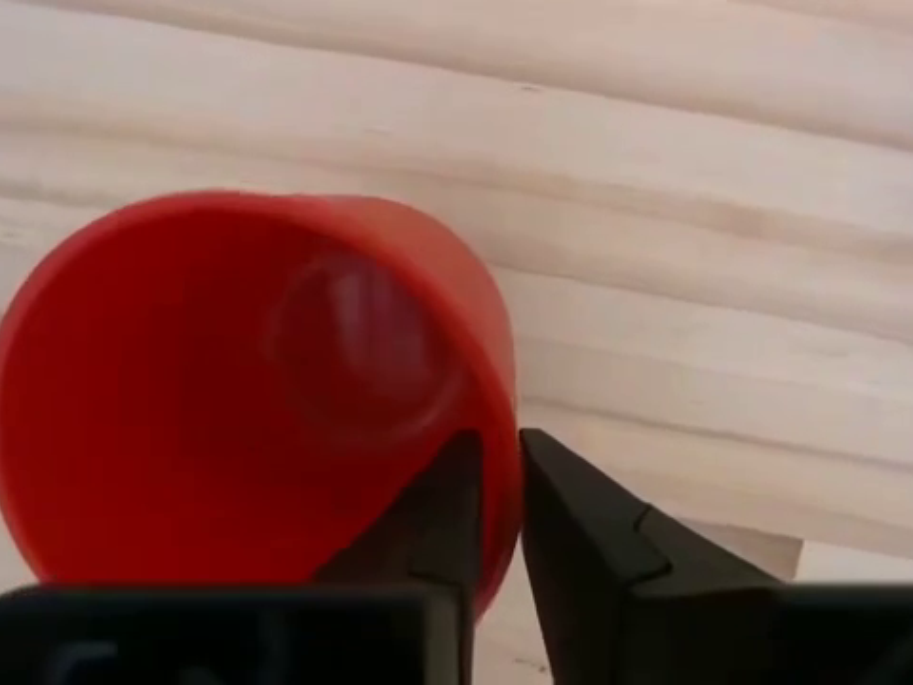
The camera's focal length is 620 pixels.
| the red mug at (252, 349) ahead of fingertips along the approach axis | 2.1 in. |
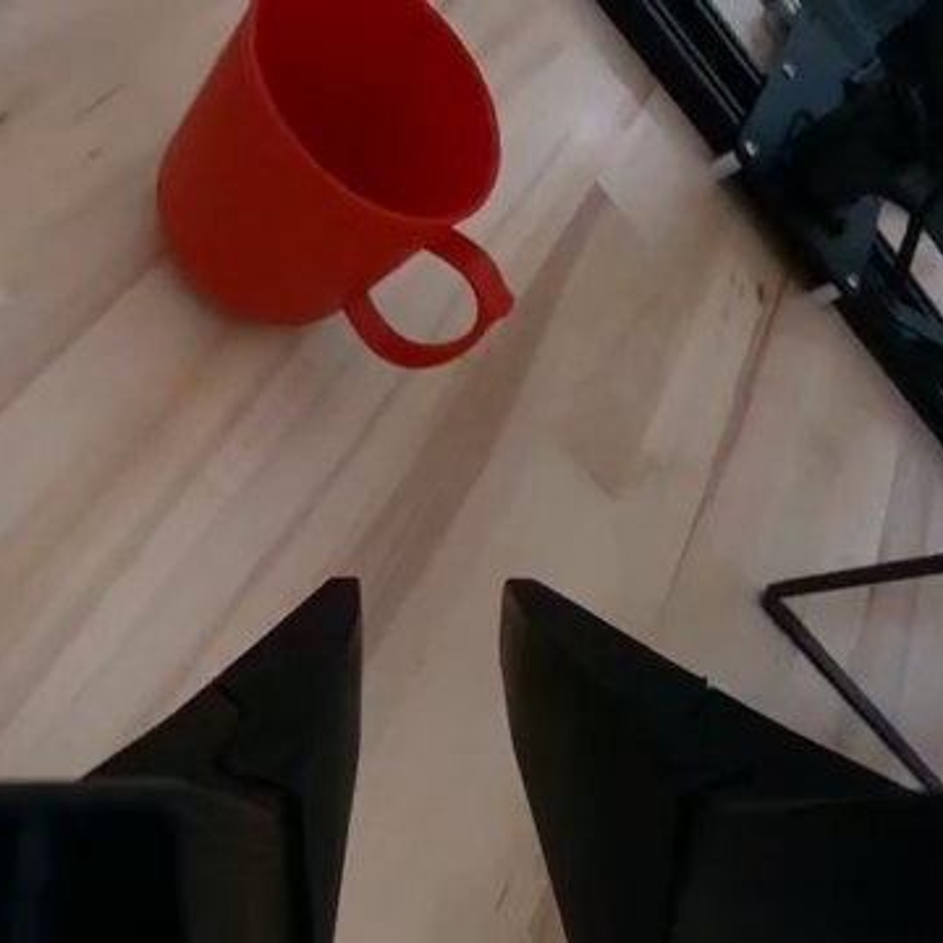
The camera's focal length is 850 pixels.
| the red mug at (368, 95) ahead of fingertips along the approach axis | 8.7 in. |
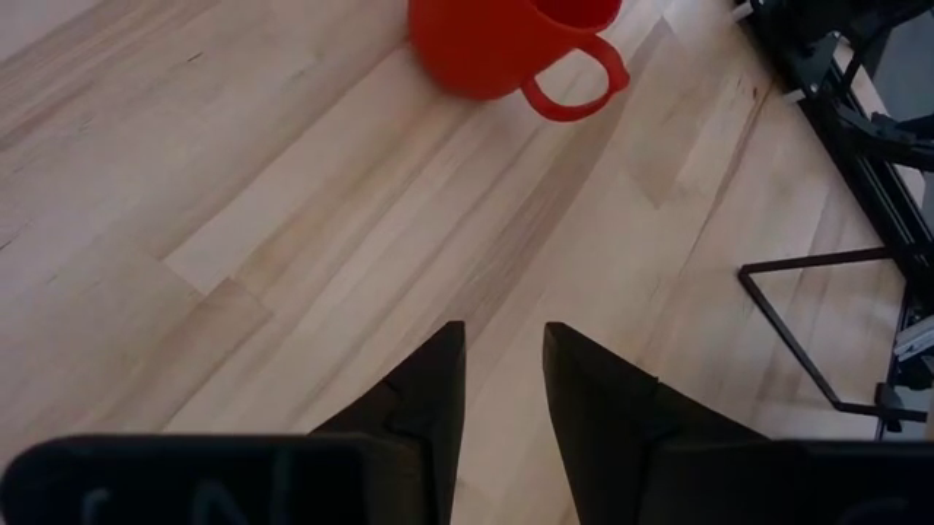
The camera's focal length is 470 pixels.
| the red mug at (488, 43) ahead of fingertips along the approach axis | 6.4 in. |
